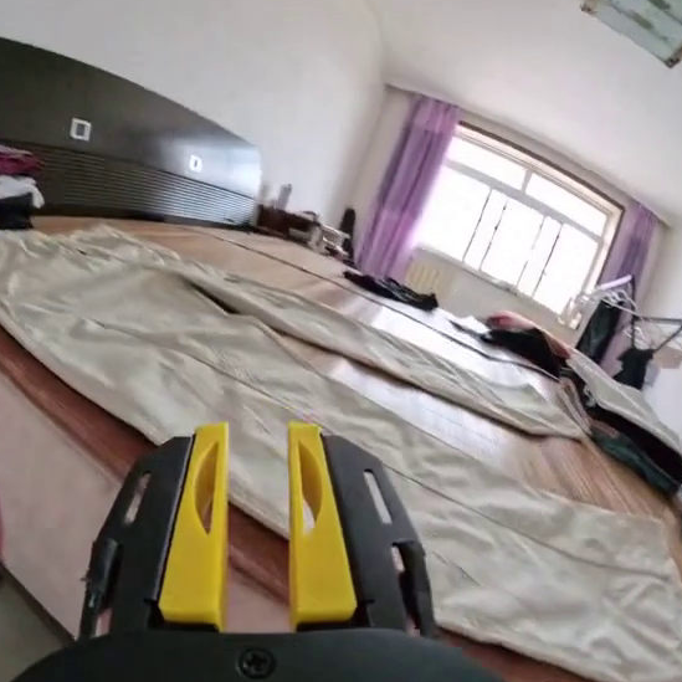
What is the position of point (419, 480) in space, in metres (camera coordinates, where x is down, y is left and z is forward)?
(0.128, -0.078, 0.314)

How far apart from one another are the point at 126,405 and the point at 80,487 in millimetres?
78

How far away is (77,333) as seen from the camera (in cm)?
29.1

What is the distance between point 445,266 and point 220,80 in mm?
3252

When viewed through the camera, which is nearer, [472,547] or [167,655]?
[167,655]

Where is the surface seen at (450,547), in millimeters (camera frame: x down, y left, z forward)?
(155, -93, 241)

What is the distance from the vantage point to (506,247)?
4.09 metres

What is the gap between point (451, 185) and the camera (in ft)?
13.43

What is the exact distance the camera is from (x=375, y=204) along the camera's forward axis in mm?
4128

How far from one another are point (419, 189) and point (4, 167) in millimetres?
4103

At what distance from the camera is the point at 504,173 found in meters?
3.93

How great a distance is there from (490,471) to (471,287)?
13.415 ft

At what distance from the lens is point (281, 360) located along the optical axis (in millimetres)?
422

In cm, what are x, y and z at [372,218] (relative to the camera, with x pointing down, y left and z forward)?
(-148.0, -41.0, 416.6)

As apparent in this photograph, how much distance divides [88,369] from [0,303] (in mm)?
174

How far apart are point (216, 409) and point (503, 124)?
187.46 inches

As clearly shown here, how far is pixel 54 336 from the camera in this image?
10.60 inches

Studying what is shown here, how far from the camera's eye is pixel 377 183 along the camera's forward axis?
411.3cm

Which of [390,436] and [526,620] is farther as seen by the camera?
[390,436]

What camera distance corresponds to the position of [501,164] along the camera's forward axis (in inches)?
154.22

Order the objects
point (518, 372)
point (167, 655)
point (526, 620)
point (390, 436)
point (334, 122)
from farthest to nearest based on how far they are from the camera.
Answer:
point (334, 122) > point (518, 372) > point (390, 436) > point (526, 620) > point (167, 655)

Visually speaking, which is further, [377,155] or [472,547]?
[377,155]

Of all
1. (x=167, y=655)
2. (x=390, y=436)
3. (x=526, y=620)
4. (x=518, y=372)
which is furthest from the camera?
(x=518, y=372)
